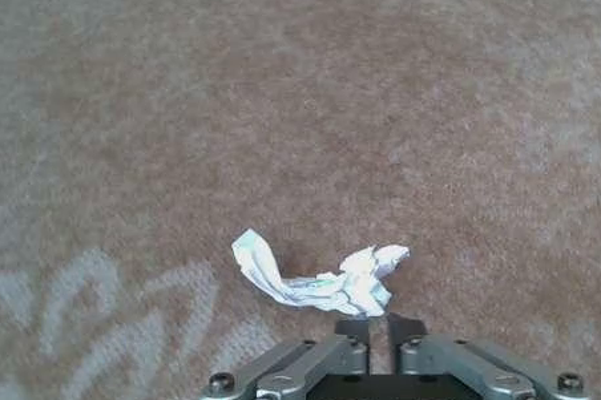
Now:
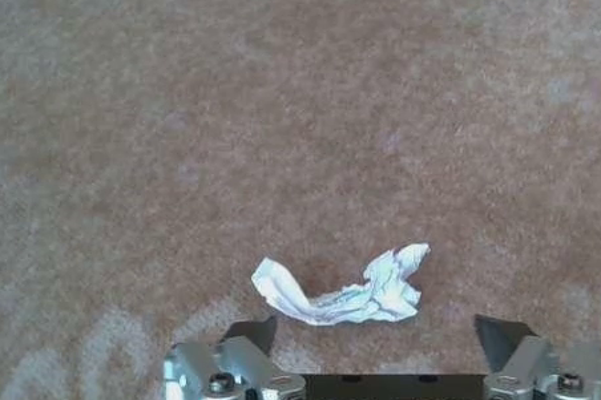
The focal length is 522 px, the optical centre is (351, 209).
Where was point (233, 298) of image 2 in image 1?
[211, 263]
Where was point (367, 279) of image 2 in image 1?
[342, 271]
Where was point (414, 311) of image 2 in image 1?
[381, 312]
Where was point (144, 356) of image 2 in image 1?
[111, 299]
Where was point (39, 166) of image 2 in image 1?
[60, 105]
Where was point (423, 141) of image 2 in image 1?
[428, 157]
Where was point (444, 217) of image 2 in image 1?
[432, 231]
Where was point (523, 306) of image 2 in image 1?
[489, 330]
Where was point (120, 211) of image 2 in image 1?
[124, 161]
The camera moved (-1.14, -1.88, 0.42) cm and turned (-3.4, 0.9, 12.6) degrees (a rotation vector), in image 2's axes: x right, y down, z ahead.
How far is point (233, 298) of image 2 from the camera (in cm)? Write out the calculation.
Same point in image 1: (211, 263)
Lens distortion: small
With the camera's turn undone = (211, 263) rotated by (3.4, -0.9, -12.6) degrees = (215, 262)
Disparity in y = 262 − 298 = -36 px
Pixels from centre = 262 − 209 = 53 px
Depth = (focal length × move down − pixels from centre × move ahead) ÷ disparity = (522 × (-1.88) − 53 × 0.42) ÷ (-36) = (-981.36 − 22.26) ÷ (-36) = -1003.62 ÷ (-36) = 27.9 cm
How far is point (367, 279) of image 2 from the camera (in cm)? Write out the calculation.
Same point in image 1: (342, 271)
Lens distortion: small
With the camera's turn undone = (342, 271) rotated by (3.4, -0.9, -12.6) degrees = (344, 241)
Disparity in y = 241 − 279 = -38 px
Pixels from centre = 241 − 209 = 32 px
Depth = (focal length × move down − pixels from centre × move ahead) ÷ disparity = (522 × (-1.88) − 32 × 0.42) ÷ (-38) = (-981.36 − 13.44) ÷ (-38) = -994.8 ÷ (-38) = 26.2 cm
